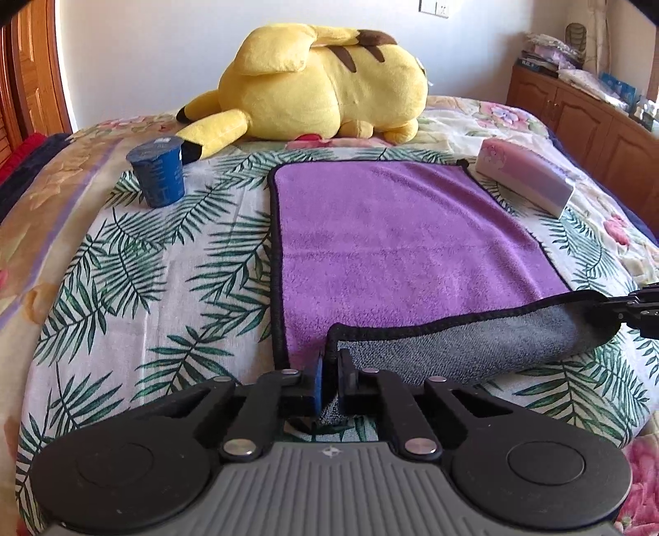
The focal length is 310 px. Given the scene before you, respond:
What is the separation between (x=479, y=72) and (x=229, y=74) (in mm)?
1592

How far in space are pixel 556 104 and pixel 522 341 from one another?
1636 mm

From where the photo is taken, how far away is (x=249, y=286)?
0.224 meters

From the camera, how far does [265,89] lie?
0.398 m

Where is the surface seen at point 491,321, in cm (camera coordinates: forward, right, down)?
(19.9, 11.4, 2.6)

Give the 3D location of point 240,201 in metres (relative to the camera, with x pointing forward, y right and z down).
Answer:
(0.307, -0.098, -0.089)

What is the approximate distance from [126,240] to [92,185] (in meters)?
0.211

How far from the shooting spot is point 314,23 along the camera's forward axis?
1.038 m

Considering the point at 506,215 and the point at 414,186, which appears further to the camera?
the point at 414,186

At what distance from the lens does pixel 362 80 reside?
1.454 ft

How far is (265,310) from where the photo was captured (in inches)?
8.18

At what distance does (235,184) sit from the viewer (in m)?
0.328

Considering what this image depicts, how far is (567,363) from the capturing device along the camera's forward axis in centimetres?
18.7

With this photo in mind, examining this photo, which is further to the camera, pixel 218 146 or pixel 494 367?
pixel 218 146

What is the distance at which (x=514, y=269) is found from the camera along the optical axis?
24.8 cm

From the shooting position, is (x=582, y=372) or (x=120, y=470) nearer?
(x=120, y=470)

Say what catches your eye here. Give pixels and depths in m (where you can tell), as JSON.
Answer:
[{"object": "purple towel", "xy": [391, 230], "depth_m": 0.278}, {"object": "blue cup", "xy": [158, 173], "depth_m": 0.269}, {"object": "wooden cabinet", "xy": [577, 115]}, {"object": "yellow plush toy", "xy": [325, 83], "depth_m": 0.429}]

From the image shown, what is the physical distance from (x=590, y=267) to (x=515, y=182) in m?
0.168
